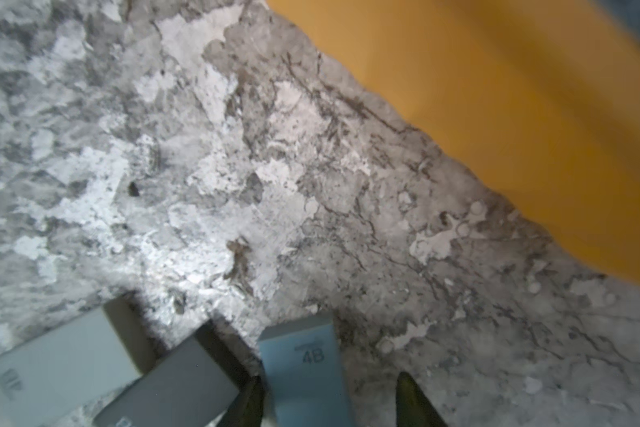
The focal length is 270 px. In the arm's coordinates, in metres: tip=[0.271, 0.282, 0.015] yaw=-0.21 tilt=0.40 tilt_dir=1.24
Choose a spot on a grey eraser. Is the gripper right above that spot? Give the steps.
Grey eraser: at (56, 363)
Where the gripper would land: (333, 392)
Error right in the image ~ -0.086 m
Error up in the image ~ 0.014 m
Image right, in the arm's axes = (cos(yaw), sin(yaw)) = (cos(-0.21), sin(-0.21)) = (0.978, -0.208)
Image up, in the arm's axes = (-sin(yaw), cos(yaw)) = (0.208, 0.978)
Move = error right * image right + error up * image up = -0.086 * (0.978, -0.208) + 0.014 * (0.208, 0.978) = (-0.081, 0.032) m
Goal = tip + move = (0.271, 0.282) + (-0.081, 0.032) = (0.190, 0.314) m
Distance to move = sqrt((-0.081)**2 + 0.032**2) = 0.087 m
Lined up (within 0.02 m)? 0.087 >= 0.02, so no
